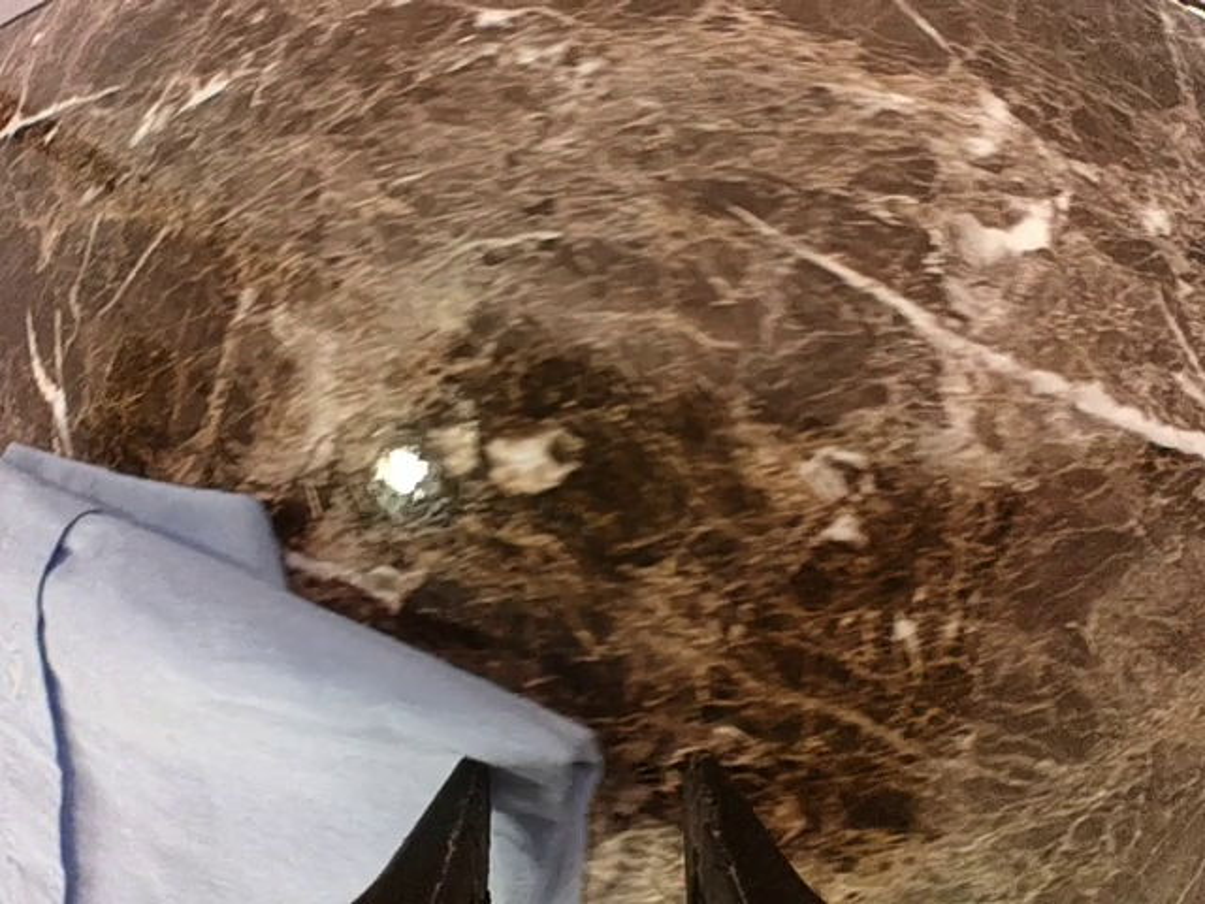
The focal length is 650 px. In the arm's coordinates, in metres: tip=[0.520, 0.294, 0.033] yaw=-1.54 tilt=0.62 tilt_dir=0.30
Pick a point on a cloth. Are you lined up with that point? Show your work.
Cloth: at (215, 742)
Spot straight below the gripper: (598, 762)
Offset right in the picture ≈ -0.073 m
Offset up in the picture ≈ -0.003 m
Picture right, in the arm's axes = (cos(yaw), sin(yaw)) = (cos(-1.54), sin(-1.54)) = (0.031, -1.000)
Picture up, in the arm's axes = (-sin(yaw), cos(yaw)) = (1.000, 0.031)
Move = offset right × picture right + offset up × picture up = -0.073 × (0.031, -1.000) + (-0.003) × (1.000, 0.031) = (-0.005, 0.073) m
New position = tip + move = (0.520, 0.294) + (-0.005, 0.073) = (0.515, 0.367) m
Length of the move = √((-0.005)² + 0.073²) = 0.073 m
Lined up (within 0.02 m)? 0.073 ≥ 0.02, so no
